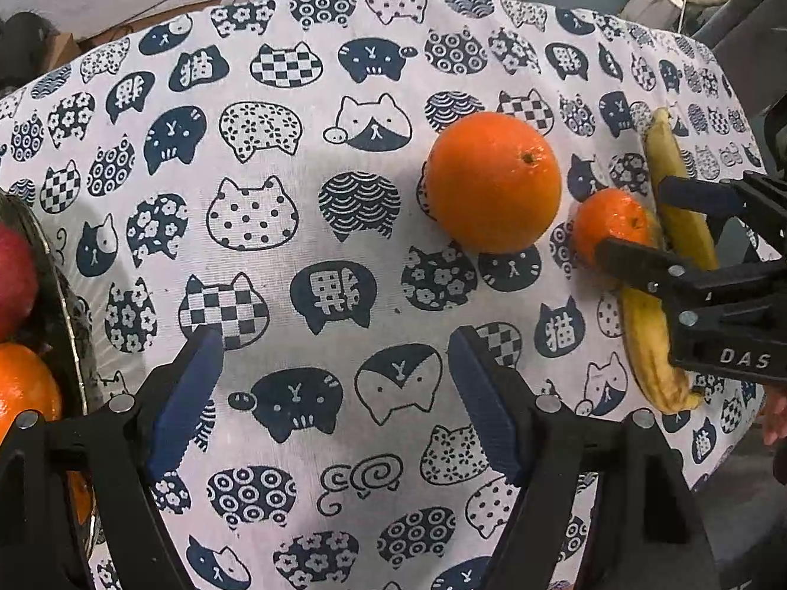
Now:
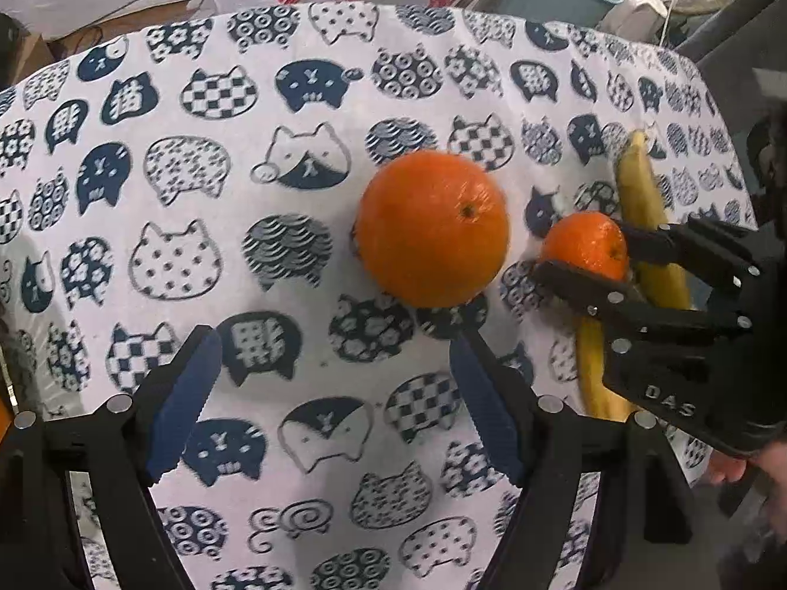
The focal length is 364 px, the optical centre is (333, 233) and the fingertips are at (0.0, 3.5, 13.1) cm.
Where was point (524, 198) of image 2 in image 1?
[565, 164]
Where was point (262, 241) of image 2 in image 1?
[335, 196]
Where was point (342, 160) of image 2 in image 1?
[405, 126]
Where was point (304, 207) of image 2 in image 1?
[373, 166]
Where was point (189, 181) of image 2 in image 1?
[265, 140]
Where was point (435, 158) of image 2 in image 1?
[493, 117]
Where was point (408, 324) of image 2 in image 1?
[472, 276]
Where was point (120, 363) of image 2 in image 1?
[194, 315]
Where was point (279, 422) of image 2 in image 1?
[355, 371]
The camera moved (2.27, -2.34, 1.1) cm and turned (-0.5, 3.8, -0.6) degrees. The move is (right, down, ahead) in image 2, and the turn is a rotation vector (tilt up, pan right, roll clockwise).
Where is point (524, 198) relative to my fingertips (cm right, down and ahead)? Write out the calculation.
Match in image 1: (565, 164)
Lens distortion: too large to triangulate
Depth by eye ≈ 19.4 cm
Right of the camera ≈ 11.3 cm
Down from the camera ≈ -2.1 cm
Offset = (right, down, depth) - fingertips = (11.3, -2.1, 19.4) - (0.0, 3.5, 13.1) = (11.3, -5.6, 6.3) cm
Between the fingers? no
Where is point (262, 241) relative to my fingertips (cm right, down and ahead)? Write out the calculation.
Match in image 1: (335, 196)
Lens distortion: small
Without the rotation = (335, 196) rotated by (0.5, -3.8, 0.6) degrees = (311, 193)
Disparity in x = 311 - 262 = 49 px
Pixels from centre = 311 - 333 = -22 px
Depth = (focal length · move right - pixels from centre · move ahead) / disparity = (364 · 2.27 - (-22) · 1.1) / 49 = (826.28 - (-24.2)) / 49 = 850.48 / 49 = 17.4 cm
Right of the camera = (x - centre x) · depth / focal length = (262 - 333) · 17.4 / 364 = -3.4 cm
Down from the camera = (y - centre y) · depth / focal length = (241 - 233) · 17.4 / 364 = 0.4 cm
Offset = (right, down, depth) - fingertips = (-3.4, 0.4, 17.4) - (0.0, 3.5, 13.1) = (-3.4, -3.1, 4.3) cm
Between the fingers? no
